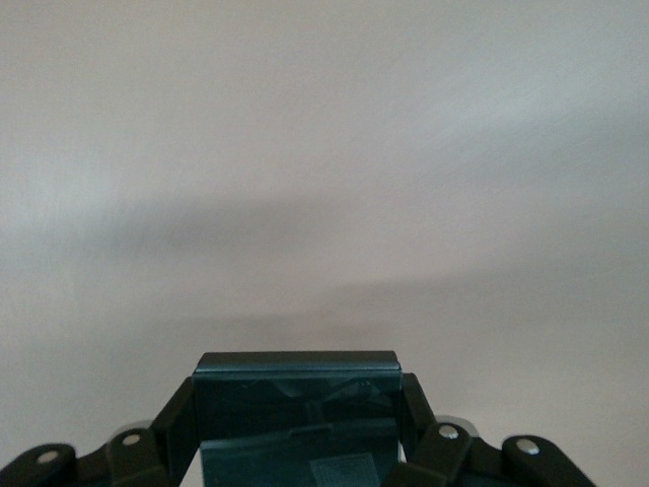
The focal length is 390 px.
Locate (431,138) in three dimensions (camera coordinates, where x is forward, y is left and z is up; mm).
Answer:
(210, -56, 57)

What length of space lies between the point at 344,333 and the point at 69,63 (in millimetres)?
211

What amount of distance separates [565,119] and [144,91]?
0.737 feet

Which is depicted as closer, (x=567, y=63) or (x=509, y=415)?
(x=567, y=63)

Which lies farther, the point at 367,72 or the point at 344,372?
the point at 367,72

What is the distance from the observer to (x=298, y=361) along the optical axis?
0.134 m

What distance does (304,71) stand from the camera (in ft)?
0.673

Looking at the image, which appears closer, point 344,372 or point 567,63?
point 344,372

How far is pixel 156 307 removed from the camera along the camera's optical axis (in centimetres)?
23.1

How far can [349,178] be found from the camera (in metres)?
0.215

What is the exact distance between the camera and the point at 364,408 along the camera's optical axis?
0.132 m

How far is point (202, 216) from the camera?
22.0 cm

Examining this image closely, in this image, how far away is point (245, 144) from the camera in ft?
0.698

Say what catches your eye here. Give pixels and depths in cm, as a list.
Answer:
- black phone [295,380]: 13.1 cm

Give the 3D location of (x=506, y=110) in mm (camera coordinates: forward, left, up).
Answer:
(206, -95, 71)

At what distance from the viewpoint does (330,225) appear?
0.220m

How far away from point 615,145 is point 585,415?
0.160 metres

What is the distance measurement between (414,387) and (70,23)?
0.243 meters
